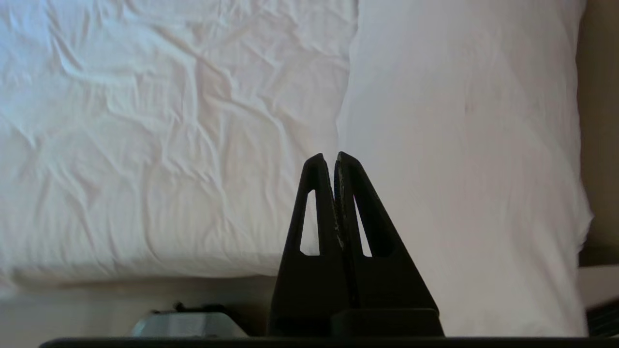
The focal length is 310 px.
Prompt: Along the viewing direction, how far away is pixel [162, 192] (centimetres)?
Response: Depth: 63.0cm.

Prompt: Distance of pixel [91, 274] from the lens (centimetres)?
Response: Approximately 62.5cm.

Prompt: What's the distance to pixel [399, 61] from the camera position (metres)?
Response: I'd say 0.490m.

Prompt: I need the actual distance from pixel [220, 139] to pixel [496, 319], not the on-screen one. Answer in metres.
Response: Looks like 0.561m.

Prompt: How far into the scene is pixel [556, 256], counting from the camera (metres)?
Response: Maybe 0.395m.

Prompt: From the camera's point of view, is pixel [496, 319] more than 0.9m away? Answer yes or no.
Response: no

